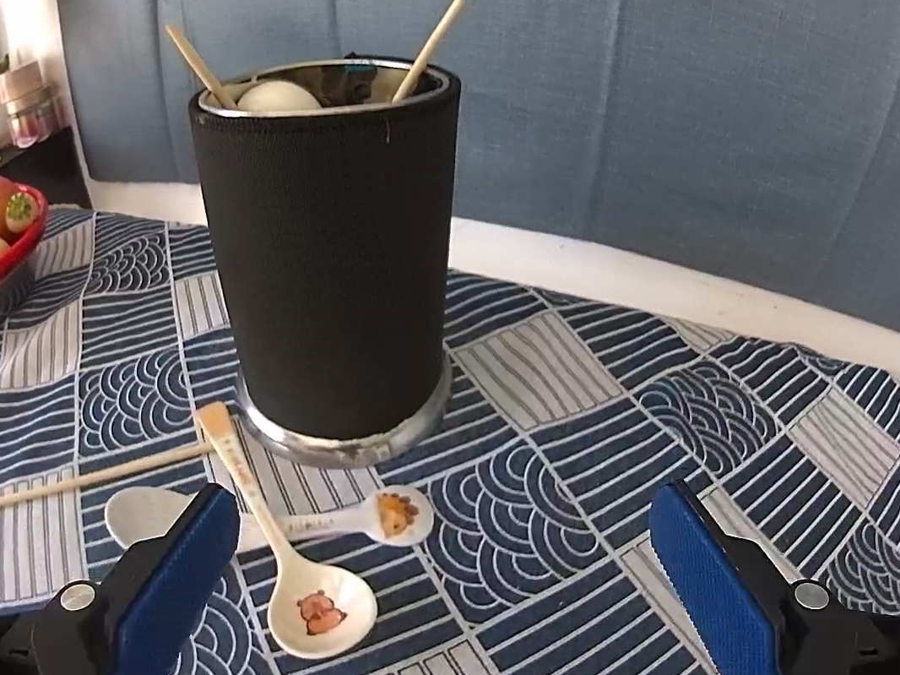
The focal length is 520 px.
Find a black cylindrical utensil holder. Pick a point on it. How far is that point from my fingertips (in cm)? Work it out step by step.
Where the fingertips would meet: pixel (441, 486), depth ≈ 12.9 cm
Black cylindrical utensil holder: pixel (328, 209), depth ≈ 16.3 cm
Forward = object depth - fingertip depth = 16.3 - 12.9 = 3.4 cm
Right of the fingertips ≈ -3.6 cm
Down from the fingertips ≈ -8.0 cm
Total distance = √(forward² + right² + down²) = √(3.4² + (-3.6)² + (-8.0)²) = 9.4 cm
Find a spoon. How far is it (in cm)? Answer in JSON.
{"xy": [323, 609], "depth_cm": 18.0}
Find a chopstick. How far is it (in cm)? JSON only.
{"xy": [197, 449], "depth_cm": 23.4}
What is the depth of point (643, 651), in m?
0.169
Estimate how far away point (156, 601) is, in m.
0.071
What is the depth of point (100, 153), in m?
0.487
